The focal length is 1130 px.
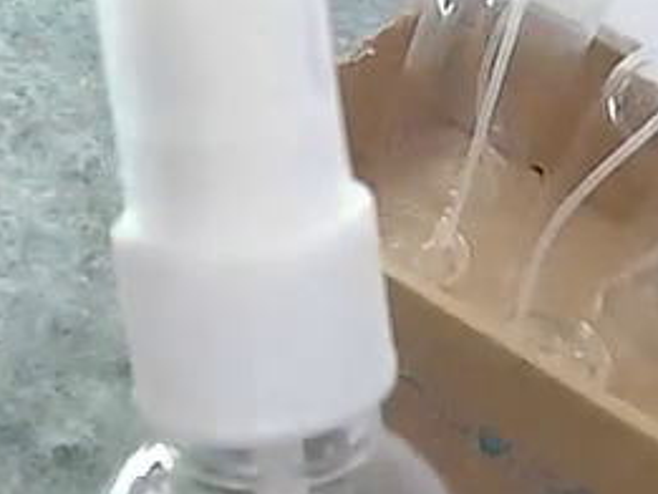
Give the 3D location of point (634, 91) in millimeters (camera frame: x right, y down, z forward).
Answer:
(73, -37, 274)

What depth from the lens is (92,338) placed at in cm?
28.6

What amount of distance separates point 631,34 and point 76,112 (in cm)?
26.6

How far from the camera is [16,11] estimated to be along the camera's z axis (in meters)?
0.39

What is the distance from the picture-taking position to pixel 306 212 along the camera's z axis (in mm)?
88

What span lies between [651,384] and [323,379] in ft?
0.83

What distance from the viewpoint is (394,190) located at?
0.36 m

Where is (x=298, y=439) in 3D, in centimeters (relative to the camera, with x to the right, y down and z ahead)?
(-0.3, 1.7, 9.8)

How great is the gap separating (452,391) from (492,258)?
10.5 centimetres

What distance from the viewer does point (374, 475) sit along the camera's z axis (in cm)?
10.4

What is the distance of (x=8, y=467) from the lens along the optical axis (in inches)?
9.85

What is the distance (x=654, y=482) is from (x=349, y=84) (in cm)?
14.8

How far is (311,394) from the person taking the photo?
0.10m

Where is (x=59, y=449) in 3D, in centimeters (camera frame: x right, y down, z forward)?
(-6.2, 4.6, 25.8)

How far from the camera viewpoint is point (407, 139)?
15.29 inches

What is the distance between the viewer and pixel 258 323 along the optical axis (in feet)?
0.30
